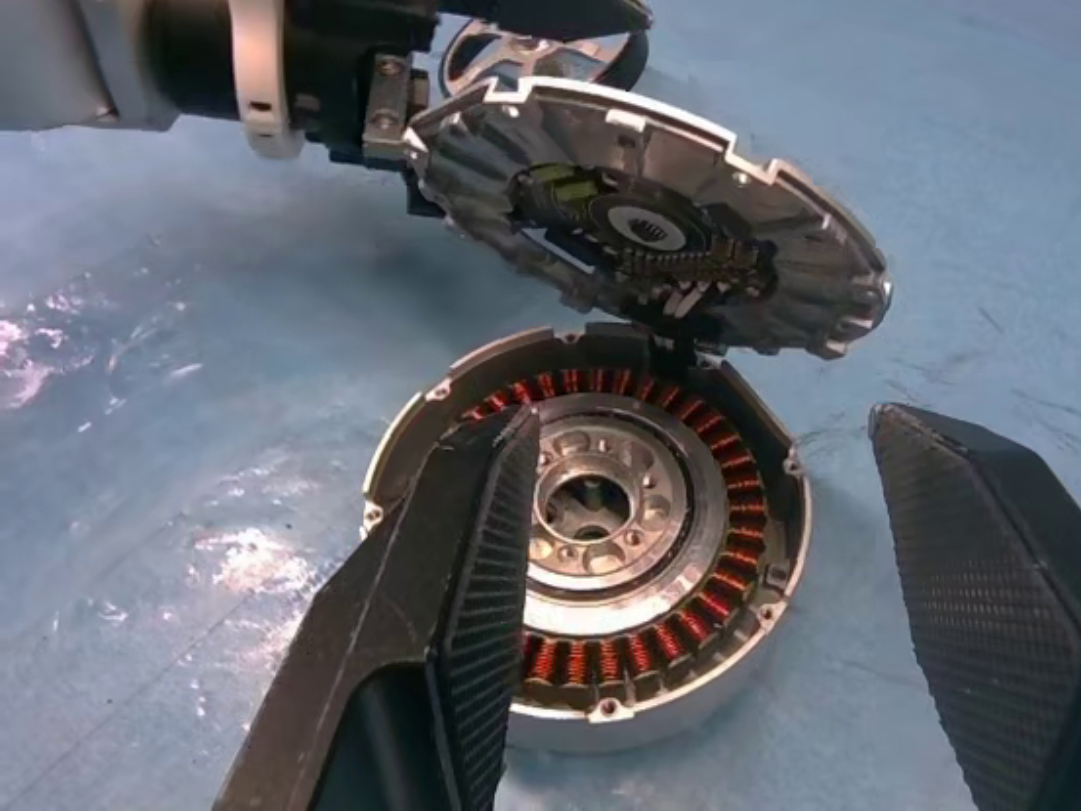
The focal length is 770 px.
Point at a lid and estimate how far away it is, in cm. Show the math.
Position in the image: (610, 194)
Edges: (406, 136), (889, 293)
Apparent span = √((889 − 406)² + (293 − 136)²) = 508 px
Real span ≈ 9.4 cm
Depth = focal length × real span / apparent span = 770 × 9.4 / 508 = 14.2 cm
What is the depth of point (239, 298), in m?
0.24
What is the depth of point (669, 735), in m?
0.17
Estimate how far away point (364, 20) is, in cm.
19.6
